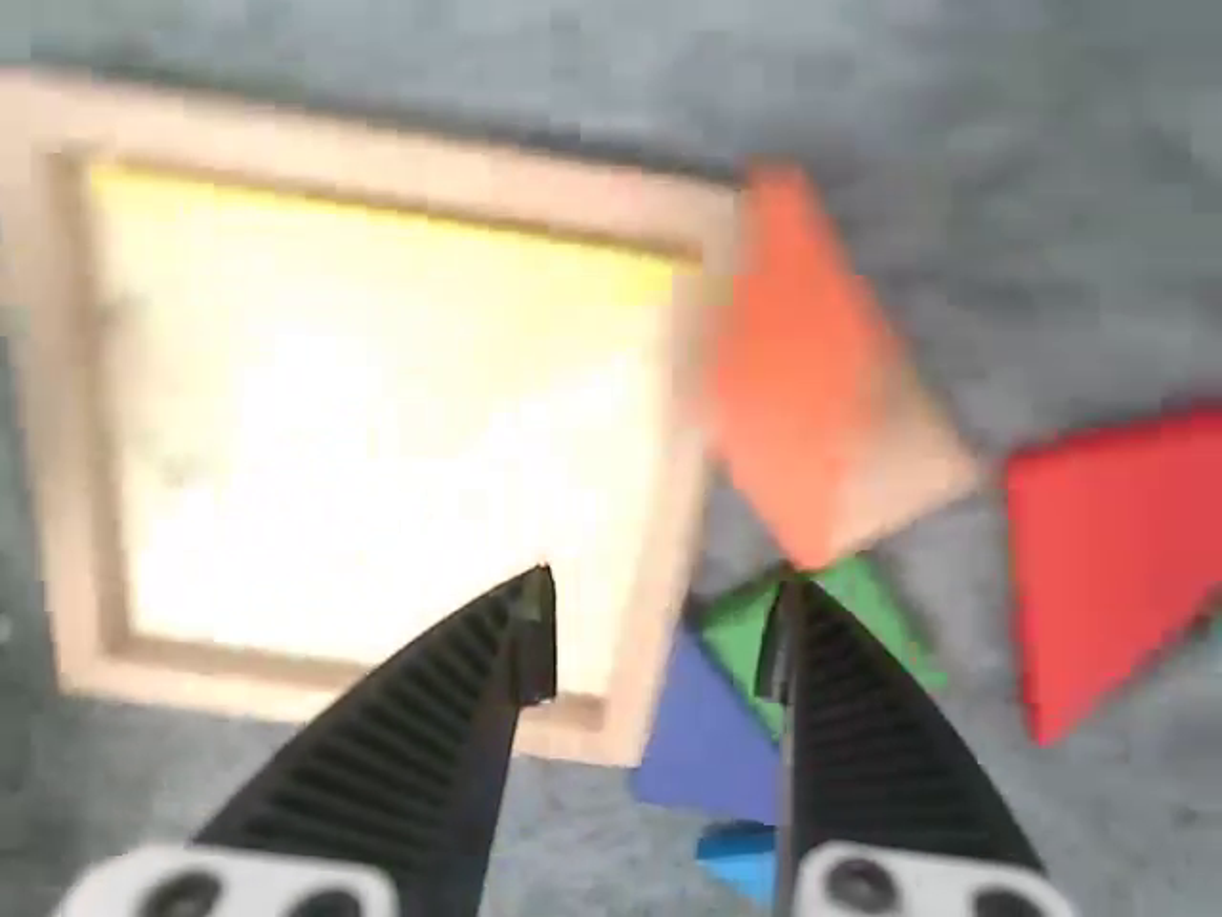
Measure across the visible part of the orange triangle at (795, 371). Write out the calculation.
Actual size: about 3.8 cm
Endpoints: (703, 431), (883, 315)
Size in pixels = sqrt((883 - 703)^2 + (431 - 315)^2) = 214 px
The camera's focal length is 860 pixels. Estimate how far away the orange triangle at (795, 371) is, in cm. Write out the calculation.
Distance from the camera = focal length * actual size / size in pixels = 860 * 3.8 / 214 = 15.3 cm
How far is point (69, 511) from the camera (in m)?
0.169
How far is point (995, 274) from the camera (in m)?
0.152
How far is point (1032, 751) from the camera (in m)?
0.192
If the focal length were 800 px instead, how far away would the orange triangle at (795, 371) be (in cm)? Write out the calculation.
Distance from the camera = focal length * actual size / size in pixels = 800 * 3.8 / 214 = 14.2 cm
